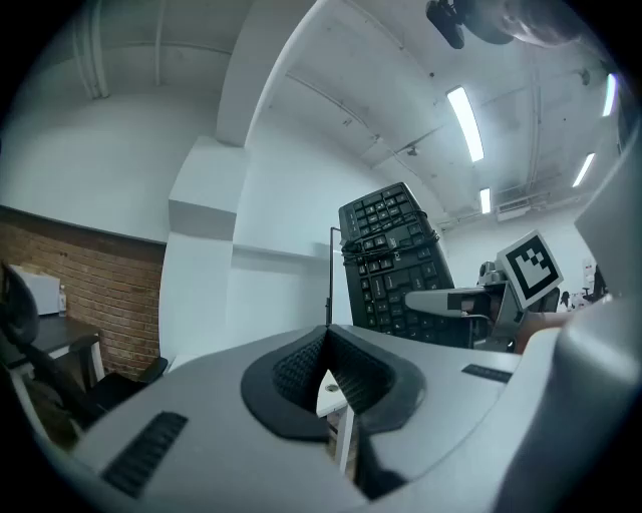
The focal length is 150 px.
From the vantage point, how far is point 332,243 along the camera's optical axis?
1.199 meters

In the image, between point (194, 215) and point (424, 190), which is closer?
point (194, 215)

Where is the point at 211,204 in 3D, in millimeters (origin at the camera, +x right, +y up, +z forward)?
(-624, 272, 712)

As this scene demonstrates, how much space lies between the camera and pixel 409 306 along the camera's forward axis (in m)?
0.181

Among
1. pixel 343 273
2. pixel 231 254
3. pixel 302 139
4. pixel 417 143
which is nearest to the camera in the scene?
pixel 231 254

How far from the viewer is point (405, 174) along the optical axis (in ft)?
7.143

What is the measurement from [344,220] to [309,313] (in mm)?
1171

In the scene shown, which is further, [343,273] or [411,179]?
[411,179]

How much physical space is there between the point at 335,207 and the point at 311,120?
1.167m

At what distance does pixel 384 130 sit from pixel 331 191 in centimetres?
117.8

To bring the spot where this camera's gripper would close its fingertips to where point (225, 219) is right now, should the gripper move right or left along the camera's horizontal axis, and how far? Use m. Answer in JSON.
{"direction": "left", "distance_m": 0.581}

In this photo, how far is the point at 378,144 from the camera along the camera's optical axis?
1.704 m

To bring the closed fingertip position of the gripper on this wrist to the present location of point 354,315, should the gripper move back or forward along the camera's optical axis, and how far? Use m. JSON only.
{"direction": "forward", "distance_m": 0.127}

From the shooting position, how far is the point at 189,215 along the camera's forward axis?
0.677m

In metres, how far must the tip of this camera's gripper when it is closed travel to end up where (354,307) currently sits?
0.142

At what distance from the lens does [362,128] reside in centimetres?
151.5

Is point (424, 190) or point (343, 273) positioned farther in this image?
point (424, 190)

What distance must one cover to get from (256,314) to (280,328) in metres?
0.229

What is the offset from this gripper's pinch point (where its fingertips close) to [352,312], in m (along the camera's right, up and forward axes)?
(0.041, -0.045, 0.130)

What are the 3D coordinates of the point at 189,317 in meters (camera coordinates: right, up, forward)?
(-0.772, -0.369, 0.665)

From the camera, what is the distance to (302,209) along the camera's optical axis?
4.141ft

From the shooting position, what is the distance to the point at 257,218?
40.32 inches

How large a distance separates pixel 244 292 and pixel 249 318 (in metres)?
0.199

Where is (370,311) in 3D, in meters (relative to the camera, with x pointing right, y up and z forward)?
(0.074, -0.090, 0.221)

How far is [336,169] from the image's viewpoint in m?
1.632

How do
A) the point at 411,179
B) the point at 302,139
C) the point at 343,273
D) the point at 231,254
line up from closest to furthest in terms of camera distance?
1. the point at 231,254
2. the point at 343,273
3. the point at 302,139
4. the point at 411,179

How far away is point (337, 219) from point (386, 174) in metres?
1.543
